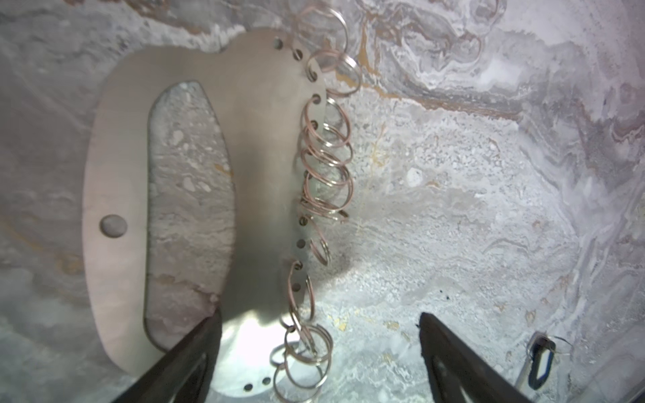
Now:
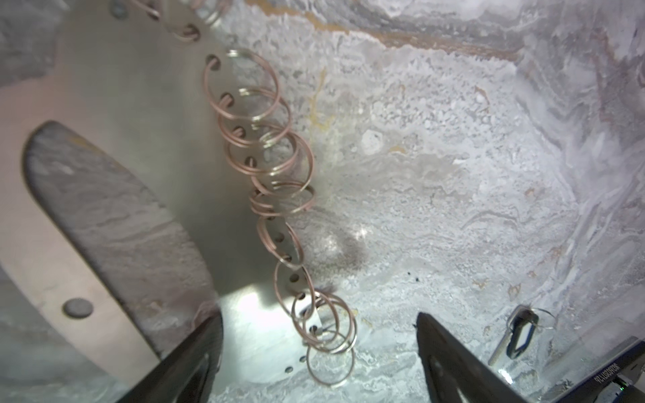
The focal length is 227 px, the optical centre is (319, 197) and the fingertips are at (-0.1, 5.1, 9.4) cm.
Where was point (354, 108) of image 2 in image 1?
[403, 151]
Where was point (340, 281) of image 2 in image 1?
[385, 294]
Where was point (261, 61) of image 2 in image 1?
[342, 113]
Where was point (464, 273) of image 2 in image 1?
[486, 295]
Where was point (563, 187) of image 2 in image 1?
[564, 222]
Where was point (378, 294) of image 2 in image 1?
[415, 309]
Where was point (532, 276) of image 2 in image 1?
[545, 303]
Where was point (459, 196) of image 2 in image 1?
[479, 224]
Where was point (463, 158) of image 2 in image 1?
[481, 193]
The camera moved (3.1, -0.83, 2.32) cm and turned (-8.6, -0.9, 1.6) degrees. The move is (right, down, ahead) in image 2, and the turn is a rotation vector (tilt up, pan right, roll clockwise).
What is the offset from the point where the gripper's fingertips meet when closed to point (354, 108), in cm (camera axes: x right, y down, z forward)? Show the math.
Same point in image 1: (403, 151)
Lens distortion: small
Corrected for the turn = (403, 151) rotated by (8.6, 0.9, -1.6) degrees = (409, 111)
Shift in x = 409 - 354 = 55 px
Pixels from centre = 409 - 319 = 90 px
Depth = (focal length * move right - pixels from centre * move ahead) / shift = (227 * 3.1 - 90 * 2.32) / 55 = (703.7 - 208.8) / 55 = 494.9 / 55 = 9.0 cm
Right of the camera: about 1.4 cm
Down from the camera: about -3.3 cm
From the fingertips = (right, down, depth) - fingertips = (1.4, -3.3, 9.0) - (-0.1, 5.1, 9.4) = (1.5, -8.4, -0.4) cm
Between the fingers? no
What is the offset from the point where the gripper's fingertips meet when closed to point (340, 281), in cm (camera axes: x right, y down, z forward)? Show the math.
Same point in image 1: (385, 294)
Lens distortion: small
Corrected for the turn = (385, 294) rotated by (8.6, 0.9, -1.6) degrees = (388, 254)
Shift in x = 388 - 340 = 48 px
Pixels from centre = 388 - 319 = 69 px
Depth = (focal length * move right - pixels from centre * move ahead) / shift = (227 * 3.1 - 69 * 2.32) / 48 = (703.7 - 160.08) / 48 = 543.62 / 48 = 11.3 cm
Right of the camera: about 1.0 cm
Down from the camera: about 3.9 cm
From the fingertips = (right, down, depth) - fingertips = (1.0, 3.9, 11.3) - (-0.1, 5.1, 9.4) = (1.1, -1.2, 1.9) cm
Between the fingers? no
